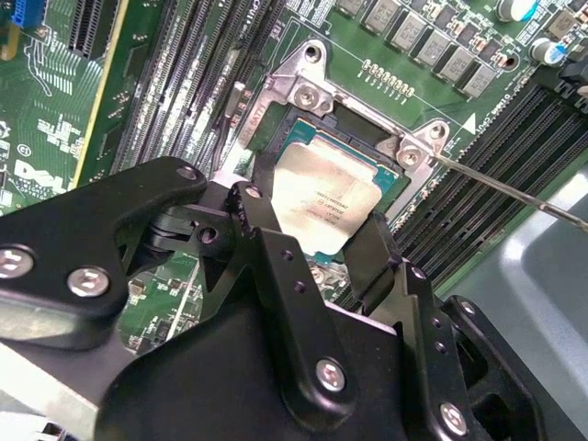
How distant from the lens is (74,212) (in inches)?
2.82

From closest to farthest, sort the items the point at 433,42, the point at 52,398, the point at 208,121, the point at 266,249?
the point at 52,398 < the point at 266,249 < the point at 433,42 < the point at 208,121

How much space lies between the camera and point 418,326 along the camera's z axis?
0.089 metres

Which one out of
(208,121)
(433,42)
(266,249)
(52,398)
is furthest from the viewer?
(208,121)

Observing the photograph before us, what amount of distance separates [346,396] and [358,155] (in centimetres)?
9.8

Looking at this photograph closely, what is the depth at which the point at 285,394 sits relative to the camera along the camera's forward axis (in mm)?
61

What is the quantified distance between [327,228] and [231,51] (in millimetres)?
76

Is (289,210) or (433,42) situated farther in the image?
(289,210)

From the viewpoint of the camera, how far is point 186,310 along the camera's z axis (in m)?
0.197

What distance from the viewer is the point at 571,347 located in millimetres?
129

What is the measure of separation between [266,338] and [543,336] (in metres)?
0.124

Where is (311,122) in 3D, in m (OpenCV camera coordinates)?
(0.007, -0.036, 0.136)

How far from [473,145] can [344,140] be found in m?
0.054

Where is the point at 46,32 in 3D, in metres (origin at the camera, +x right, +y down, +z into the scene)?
(-0.084, -0.064, 0.123)

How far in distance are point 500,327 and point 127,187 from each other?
15.6 centimetres

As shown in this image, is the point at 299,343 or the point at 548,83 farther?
the point at 548,83

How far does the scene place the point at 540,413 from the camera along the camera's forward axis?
82 millimetres

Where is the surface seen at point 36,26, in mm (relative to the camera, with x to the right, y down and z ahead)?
(-87, -65, 122)

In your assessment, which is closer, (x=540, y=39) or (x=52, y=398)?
(x=52, y=398)

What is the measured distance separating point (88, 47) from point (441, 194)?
141mm

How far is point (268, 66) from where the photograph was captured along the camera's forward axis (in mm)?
128

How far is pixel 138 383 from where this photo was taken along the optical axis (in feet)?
0.175

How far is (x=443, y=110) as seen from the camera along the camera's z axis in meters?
0.137
